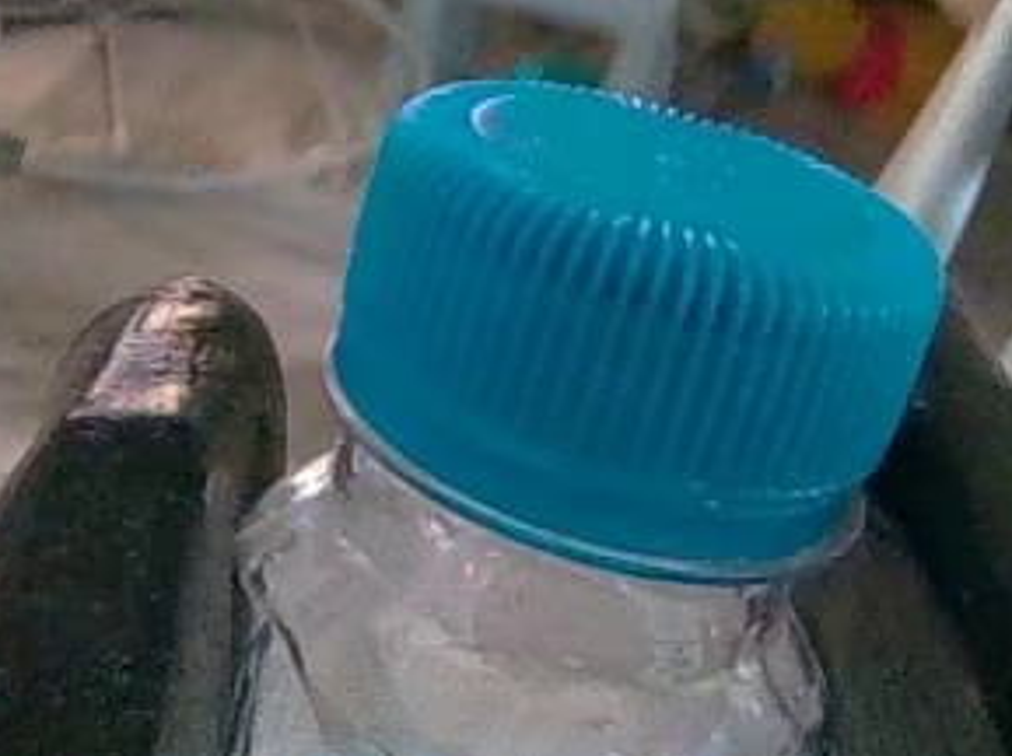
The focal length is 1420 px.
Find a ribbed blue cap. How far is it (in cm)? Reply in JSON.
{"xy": [639, 330], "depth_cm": 6.3}
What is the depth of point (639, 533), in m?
0.066
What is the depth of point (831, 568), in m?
0.077
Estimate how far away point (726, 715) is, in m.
0.077
